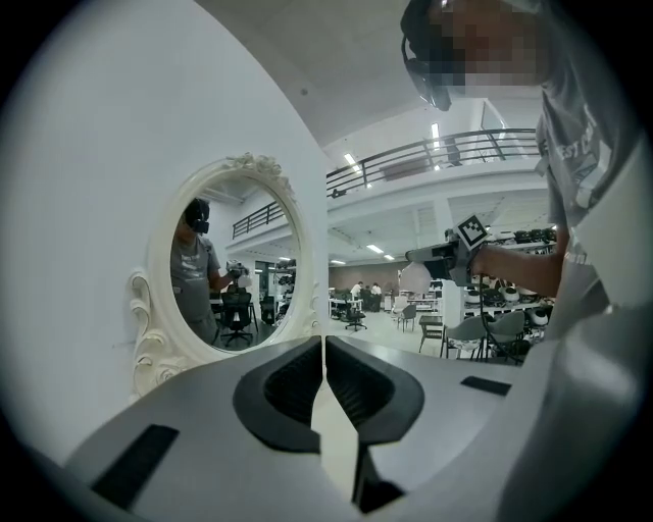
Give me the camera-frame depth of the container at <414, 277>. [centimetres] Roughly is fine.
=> 34cm
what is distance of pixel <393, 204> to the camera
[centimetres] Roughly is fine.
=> 230cm
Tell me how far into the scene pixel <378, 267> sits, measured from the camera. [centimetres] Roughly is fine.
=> 492cm
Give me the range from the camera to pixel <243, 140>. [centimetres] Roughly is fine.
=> 38cm
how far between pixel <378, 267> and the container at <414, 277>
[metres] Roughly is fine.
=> 4.83m
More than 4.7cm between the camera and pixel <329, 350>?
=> yes
